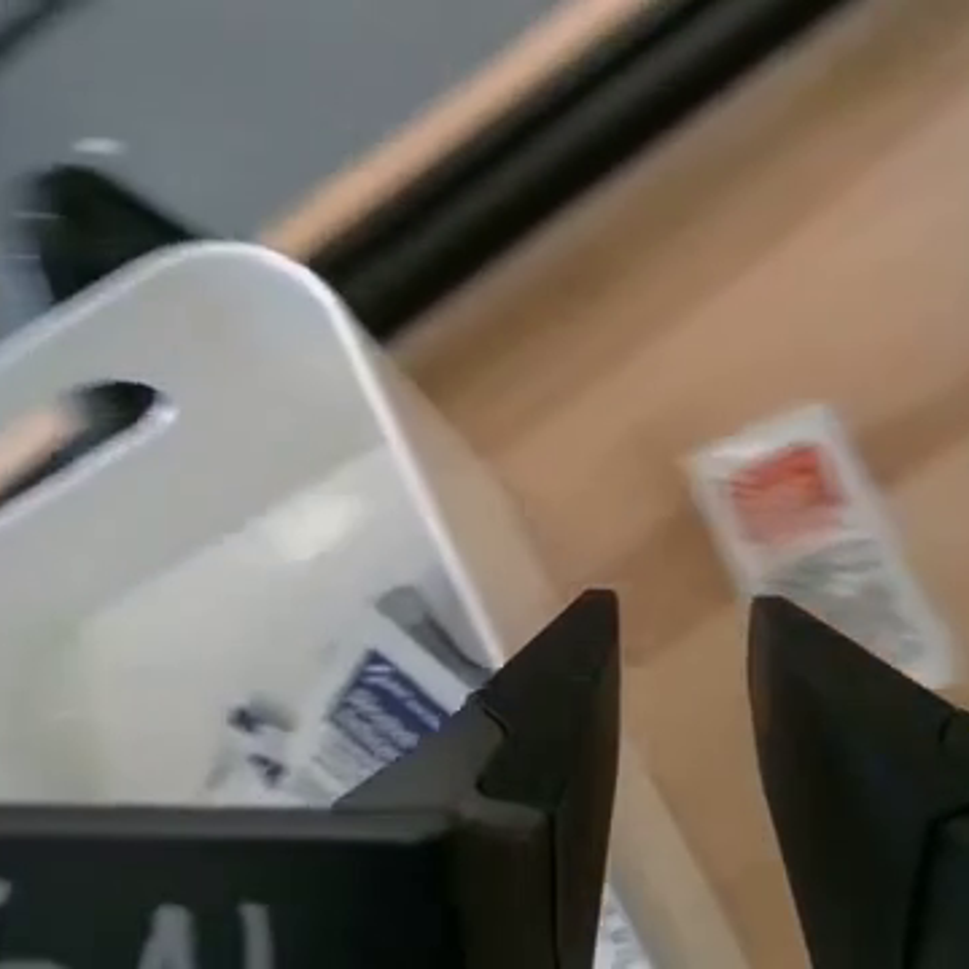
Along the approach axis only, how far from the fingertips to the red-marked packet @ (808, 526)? 2.7 in.
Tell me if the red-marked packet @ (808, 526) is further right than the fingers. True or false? True.
